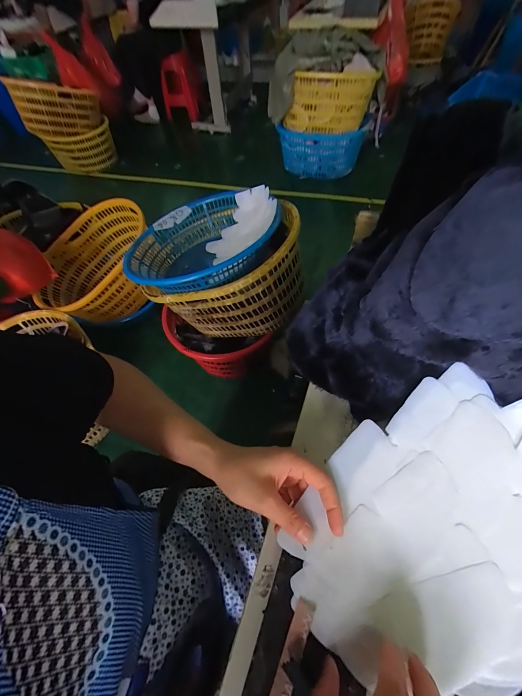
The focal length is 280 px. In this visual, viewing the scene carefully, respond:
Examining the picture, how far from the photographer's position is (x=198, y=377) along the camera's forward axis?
49.76 inches

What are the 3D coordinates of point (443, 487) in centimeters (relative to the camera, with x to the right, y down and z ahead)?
(17.1, 13.1, 26.0)

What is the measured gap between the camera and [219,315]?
3.143 feet

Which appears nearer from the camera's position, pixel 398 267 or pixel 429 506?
pixel 429 506

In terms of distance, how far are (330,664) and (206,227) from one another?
131.1 centimetres

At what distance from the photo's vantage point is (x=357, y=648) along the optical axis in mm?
236

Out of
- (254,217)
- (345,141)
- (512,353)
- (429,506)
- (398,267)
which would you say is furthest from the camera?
(345,141)

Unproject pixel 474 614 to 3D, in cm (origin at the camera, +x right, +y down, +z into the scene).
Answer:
(17.9, 22.5, 23.3)

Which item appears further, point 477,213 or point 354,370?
point 354,370

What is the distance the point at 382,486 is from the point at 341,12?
2231mm

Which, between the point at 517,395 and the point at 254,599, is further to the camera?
the point at 254,599

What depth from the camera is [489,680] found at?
0.219 meters

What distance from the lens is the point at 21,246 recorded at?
108.6 centimetres

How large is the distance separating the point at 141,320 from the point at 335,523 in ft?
4.488

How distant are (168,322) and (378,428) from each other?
0.975 metres

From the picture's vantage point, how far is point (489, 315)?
0.786 ft

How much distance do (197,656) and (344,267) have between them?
21.61 inches

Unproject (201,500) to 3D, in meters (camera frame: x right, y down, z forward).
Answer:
(-0.097, 0.246, 0.447)

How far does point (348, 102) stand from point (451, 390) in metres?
1.973

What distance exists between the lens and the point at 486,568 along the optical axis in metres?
0.237

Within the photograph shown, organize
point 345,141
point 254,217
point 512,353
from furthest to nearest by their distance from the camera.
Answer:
point 345,141 → point 254,217 → point 512,353

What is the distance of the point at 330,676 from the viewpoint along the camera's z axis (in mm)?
222

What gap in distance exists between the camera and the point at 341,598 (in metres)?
0.250
